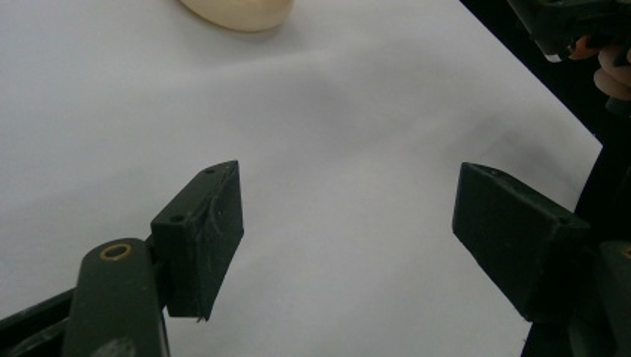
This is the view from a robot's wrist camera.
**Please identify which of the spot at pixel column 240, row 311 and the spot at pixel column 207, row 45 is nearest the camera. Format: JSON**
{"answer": "spot at pixel column 240, row 311"}

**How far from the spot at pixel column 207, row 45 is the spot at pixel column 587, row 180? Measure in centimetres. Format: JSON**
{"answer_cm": 44.4}

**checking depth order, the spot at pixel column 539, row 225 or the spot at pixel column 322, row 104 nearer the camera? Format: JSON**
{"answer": "spot at pixel column 539, row 225"}

